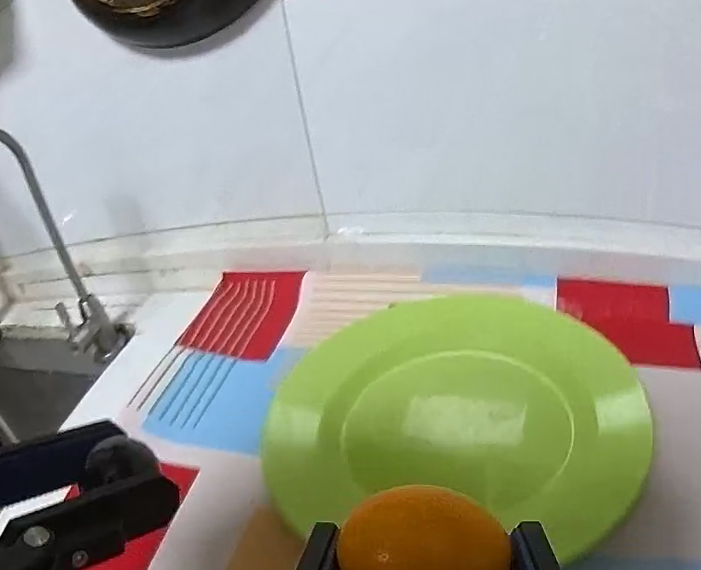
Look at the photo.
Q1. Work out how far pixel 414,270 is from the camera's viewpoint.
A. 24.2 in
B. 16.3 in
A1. B

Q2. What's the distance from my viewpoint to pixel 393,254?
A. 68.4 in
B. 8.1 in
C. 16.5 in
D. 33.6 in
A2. C

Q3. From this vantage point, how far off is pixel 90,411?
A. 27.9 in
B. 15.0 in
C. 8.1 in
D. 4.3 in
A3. B

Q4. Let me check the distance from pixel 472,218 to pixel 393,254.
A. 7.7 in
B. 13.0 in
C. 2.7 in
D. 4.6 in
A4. C

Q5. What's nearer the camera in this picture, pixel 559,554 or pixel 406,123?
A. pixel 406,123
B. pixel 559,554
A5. B

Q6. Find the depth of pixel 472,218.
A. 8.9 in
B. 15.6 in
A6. B

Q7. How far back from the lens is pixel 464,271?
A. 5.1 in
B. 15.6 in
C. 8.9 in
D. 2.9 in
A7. B

